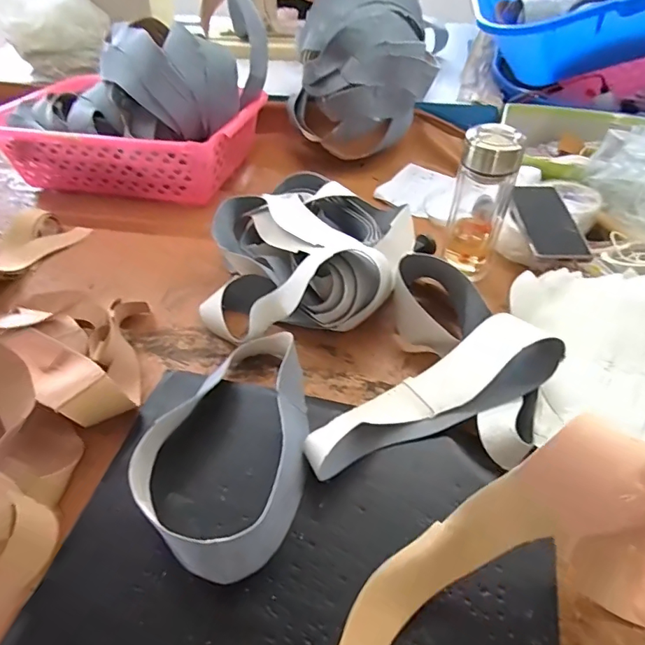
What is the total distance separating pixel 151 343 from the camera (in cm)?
58.5

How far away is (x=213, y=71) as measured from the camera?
27.73 inches

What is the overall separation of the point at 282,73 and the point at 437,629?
41.97 inches

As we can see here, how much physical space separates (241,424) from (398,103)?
64.4cm

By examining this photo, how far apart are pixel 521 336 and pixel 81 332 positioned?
487mm

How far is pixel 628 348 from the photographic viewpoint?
0.524 meters

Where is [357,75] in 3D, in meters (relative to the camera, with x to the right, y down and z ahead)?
(0.061, -0.426, 0.800)

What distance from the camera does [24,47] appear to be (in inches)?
36.95

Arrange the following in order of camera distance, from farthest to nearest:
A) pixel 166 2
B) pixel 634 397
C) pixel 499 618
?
pixel 166 2 > pixel 634 397 > pixel 499 618

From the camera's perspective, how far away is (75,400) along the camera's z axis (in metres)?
0.452

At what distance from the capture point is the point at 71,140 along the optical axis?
721 mm

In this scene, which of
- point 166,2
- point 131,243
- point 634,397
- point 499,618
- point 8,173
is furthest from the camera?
point 166,2

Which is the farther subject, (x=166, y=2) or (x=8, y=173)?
(x=166, y=2)

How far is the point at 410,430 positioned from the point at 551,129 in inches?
25.61

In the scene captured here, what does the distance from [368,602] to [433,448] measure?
15.4 centimetres

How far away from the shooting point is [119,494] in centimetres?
42.1

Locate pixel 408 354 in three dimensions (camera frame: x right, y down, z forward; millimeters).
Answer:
(106, 39, 571)

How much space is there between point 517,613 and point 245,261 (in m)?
0.473

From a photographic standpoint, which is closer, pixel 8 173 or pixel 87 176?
pixel 87 176

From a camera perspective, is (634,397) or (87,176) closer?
(634,397)

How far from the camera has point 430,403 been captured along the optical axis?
0.483 meters

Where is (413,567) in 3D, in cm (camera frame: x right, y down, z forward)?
(7.2, 19.4, 36.6)

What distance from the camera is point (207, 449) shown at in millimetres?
472
